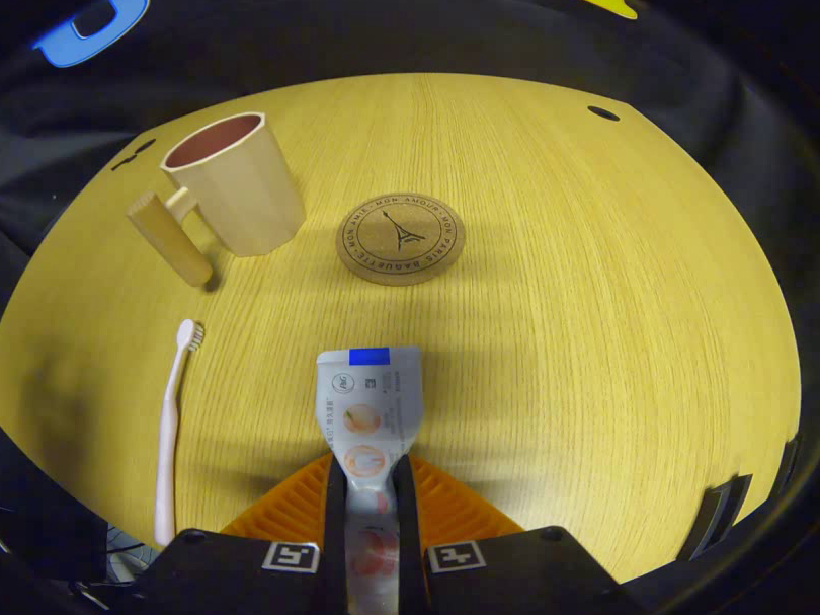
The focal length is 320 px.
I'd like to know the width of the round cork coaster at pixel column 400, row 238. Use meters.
Maybe 0.095 meters.
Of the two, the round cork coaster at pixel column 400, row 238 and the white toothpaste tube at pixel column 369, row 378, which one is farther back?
The round cork coaster is further.
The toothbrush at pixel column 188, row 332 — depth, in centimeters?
Its depth is about 21.4 centimeters.
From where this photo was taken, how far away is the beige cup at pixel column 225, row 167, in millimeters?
Roughly 172 millimeters.
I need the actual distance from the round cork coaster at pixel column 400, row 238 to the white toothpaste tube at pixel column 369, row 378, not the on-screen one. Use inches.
It comes to 5.3 inches.
